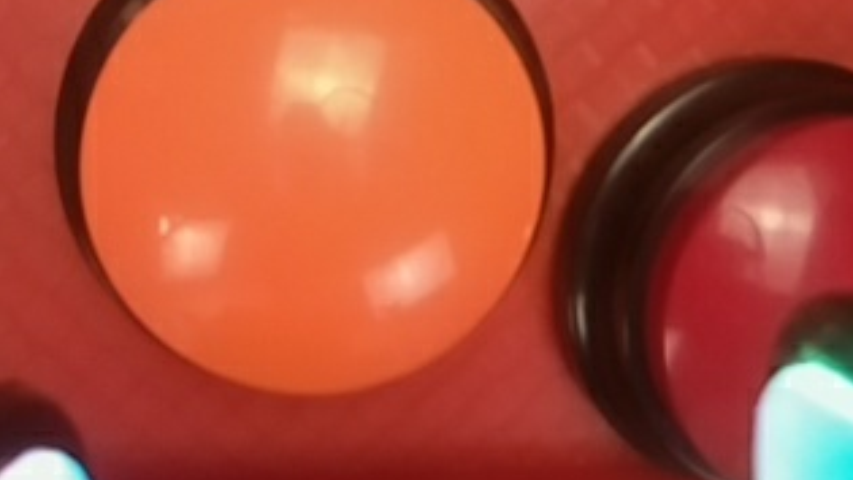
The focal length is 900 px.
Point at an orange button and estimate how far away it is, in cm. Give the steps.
Pixel: (312, 169)
Edges: (79, 165), (542, 165)
Apparent size = 542 - 79 = 463 px
True size ≈ 7.1 cm
Depth = focal length * true size / apparent size = 900 * 7.1 / 463 = 13.8 cm
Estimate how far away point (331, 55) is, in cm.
13.3
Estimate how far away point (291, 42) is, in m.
0.13
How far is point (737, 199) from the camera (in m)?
0.15
